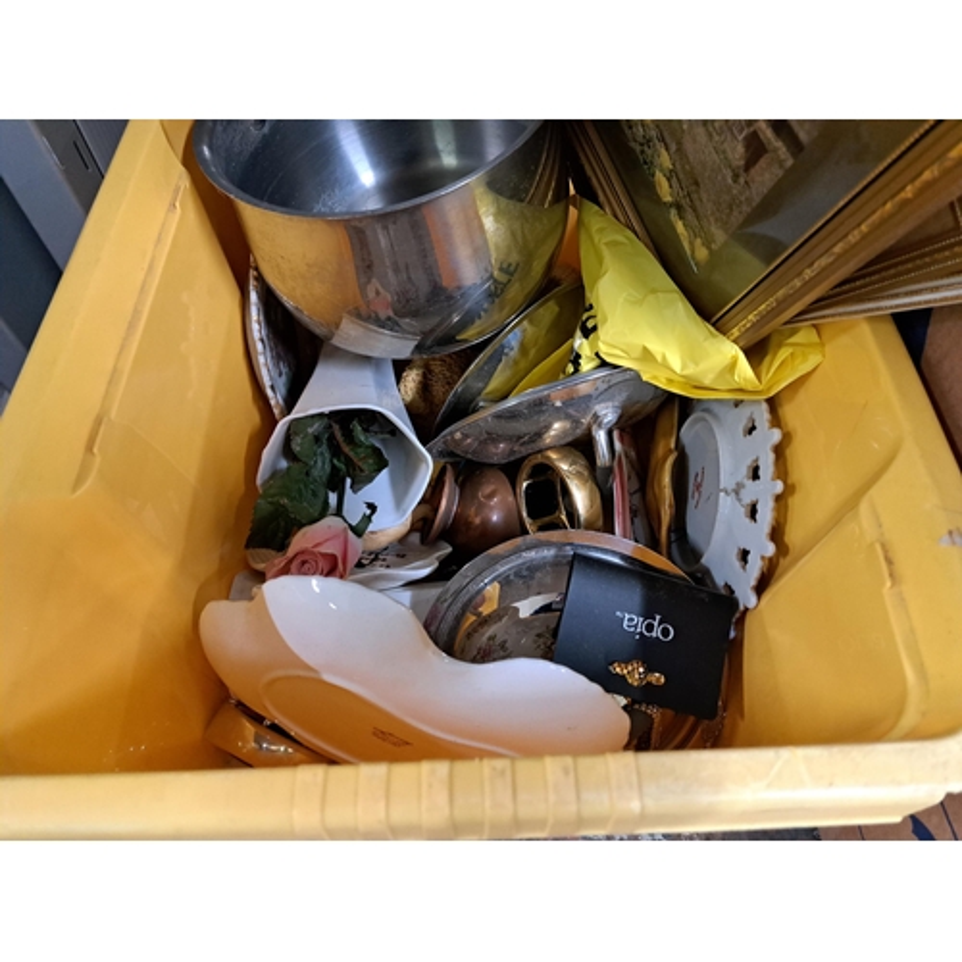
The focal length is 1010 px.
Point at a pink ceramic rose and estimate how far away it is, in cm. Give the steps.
Pixel: (320, 551)
Endpoints: (264, 572), (358, 537)
Size in pixels = sqrt((358 - 264)**2 + (572 - 537)**2) = 100 px
Actual size ~ 5.7 cm
Distance = focal length * actual size / size in pixels = 1010 * 5.7 / 100 = 57.6 cm
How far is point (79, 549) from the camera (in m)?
0.507
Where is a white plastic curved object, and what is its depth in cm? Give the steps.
Pixel: (393, 680)
Endpoints: (201, 633), (624, 741)
Size in pixels = sqrt((624 - 201)**2 + (741 - 633)**2) = 437 px
Actual size ~ 23.2 cm
Distance = focal length * actual size / size in pixels = 1010 * 23.2 / 437 = 53.6 cm
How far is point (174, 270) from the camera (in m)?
0.578
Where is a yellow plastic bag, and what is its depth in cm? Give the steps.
Pixel: (670, 326)
Endpoints: (582, 272), (782, 387)
Size in pixels = sqrt((782 - 582)**2 + (387 - 272)**2) = 231 px
Actual size ~ 12.9 cm
Distance = focal length * actual size / size in pixels = 1010 * 12.9 / 231 = 56.4 cm
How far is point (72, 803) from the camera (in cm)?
41.6
